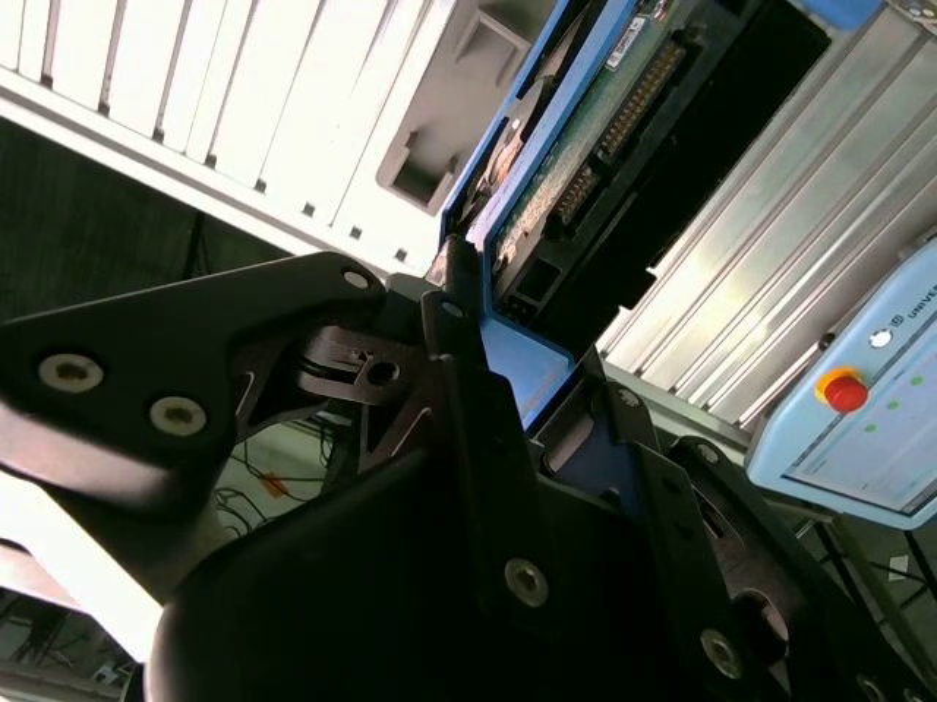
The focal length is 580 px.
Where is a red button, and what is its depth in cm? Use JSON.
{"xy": [844, 394], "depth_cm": 46.0}
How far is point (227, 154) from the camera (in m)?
0.432
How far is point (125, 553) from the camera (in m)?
0.065
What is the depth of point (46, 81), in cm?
40.9
